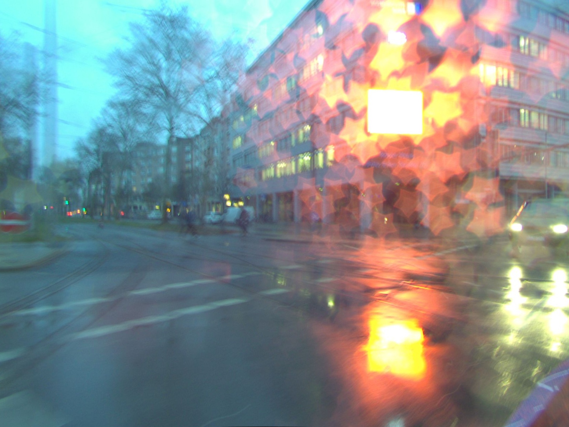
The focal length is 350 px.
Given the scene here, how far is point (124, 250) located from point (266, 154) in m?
36.6

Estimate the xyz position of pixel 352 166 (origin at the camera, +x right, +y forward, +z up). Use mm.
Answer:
(5941, 31469, 3988)

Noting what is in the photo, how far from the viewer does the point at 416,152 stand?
30679mm

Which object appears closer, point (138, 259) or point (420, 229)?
point (138, 259)

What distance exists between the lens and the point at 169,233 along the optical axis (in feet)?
78.1

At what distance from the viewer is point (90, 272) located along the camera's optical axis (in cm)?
869

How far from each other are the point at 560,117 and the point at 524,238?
31.2 metres

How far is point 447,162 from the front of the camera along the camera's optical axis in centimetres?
2986

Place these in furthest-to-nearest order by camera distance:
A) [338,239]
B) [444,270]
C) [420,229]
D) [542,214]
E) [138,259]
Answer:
[420,229] → [338,239] → [542,214] → [138,259] → [444,270]

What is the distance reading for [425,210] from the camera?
30.9 m

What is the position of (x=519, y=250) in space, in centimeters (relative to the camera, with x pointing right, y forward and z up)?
(841, 1317, -128)

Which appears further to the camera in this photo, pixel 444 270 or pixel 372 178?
pixel 372 178

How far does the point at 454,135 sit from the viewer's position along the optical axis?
106ft

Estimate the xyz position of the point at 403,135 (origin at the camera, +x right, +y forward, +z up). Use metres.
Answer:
(10.05, 30.37, 6.38)

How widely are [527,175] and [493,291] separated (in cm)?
1236

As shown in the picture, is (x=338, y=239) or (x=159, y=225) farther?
(x=159, y=225)

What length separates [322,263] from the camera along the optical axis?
33.9 ft

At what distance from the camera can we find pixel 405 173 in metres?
30.5

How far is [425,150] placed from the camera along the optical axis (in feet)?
101

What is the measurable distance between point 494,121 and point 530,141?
203 inches

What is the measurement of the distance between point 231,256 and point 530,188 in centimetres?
3490

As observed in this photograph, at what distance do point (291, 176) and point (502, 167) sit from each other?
20.9 metres

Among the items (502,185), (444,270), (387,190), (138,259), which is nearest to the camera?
(444,270)
